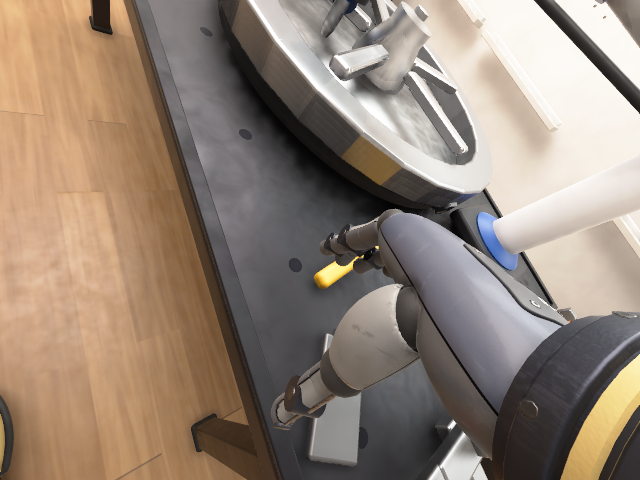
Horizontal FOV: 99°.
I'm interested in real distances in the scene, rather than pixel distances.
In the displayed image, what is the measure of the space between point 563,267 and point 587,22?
1.719 m

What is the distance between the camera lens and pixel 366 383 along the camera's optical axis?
0.107m

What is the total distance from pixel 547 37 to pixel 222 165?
276.4 centimetres

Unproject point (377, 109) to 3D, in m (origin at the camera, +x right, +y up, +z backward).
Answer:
(0.163, 0.370, -0.771)

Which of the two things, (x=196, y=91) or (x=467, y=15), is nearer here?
(x=196, y=91)

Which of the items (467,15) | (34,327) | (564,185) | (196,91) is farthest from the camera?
(467,15)

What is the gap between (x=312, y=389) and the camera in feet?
0.421

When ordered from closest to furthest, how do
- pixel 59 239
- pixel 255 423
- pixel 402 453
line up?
pixel 255 423 → pixel 402 453 → pixel 59 239

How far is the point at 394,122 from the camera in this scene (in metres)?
0.798

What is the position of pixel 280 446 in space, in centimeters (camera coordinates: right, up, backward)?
(-4.7, -24.8, -32.6)

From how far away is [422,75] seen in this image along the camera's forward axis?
0.908m

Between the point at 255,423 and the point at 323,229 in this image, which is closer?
the point at 255,423

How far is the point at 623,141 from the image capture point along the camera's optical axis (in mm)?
1802

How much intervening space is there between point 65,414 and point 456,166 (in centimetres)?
132.6

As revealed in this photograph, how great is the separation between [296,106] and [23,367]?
108.2 cm

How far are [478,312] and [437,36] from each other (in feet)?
10.954

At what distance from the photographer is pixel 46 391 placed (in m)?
0.807

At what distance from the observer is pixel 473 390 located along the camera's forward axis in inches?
2.59

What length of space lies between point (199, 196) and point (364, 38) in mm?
714

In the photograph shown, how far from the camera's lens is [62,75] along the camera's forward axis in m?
1.224

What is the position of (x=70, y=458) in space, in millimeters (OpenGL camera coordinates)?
(-716, -627, -779)

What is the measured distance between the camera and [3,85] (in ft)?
3.540

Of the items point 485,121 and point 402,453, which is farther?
point 485,121
